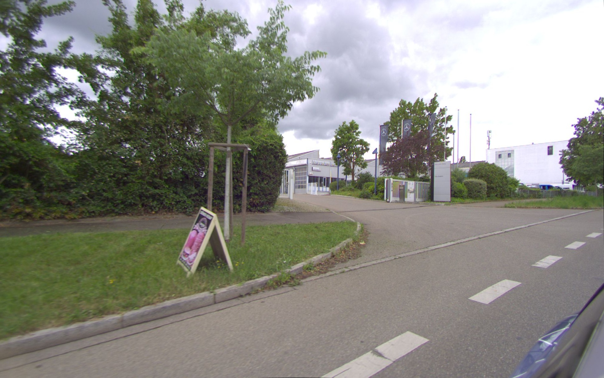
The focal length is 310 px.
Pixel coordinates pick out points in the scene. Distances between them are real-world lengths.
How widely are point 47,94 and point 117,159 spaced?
7.87ft

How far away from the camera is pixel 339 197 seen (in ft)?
86.0

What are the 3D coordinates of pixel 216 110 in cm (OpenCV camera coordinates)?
(-176, -155, 671)

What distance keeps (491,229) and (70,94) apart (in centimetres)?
1355

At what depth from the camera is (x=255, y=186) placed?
12102 millimetres

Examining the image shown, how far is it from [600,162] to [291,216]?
3610 cm

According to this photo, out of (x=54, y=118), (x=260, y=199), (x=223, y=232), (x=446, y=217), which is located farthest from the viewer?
(x=446, y=217)

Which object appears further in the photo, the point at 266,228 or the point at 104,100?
the point at 104,100

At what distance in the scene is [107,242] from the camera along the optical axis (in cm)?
544

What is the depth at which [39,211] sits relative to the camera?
323 inches

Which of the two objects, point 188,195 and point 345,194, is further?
point 345,194

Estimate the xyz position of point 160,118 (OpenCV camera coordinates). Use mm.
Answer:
(-4330, -2024, 9814)

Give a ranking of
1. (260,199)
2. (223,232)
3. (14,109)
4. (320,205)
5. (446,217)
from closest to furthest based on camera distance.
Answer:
(223,232), (14,109), (260,199), (446,217), (320,205)

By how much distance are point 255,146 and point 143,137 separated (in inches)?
146

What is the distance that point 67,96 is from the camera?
8754 millimetres

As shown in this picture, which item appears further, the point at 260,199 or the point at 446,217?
the point at 446,217

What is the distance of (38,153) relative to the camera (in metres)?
7.98

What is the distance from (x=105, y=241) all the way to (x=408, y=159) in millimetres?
25421

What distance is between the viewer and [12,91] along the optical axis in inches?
314

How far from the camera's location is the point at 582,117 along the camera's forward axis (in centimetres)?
3830

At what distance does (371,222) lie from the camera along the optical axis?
11.9 m

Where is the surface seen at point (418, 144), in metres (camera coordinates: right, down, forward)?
(10.15, -3.33, 26.24)

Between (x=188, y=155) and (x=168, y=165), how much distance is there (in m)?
0.75
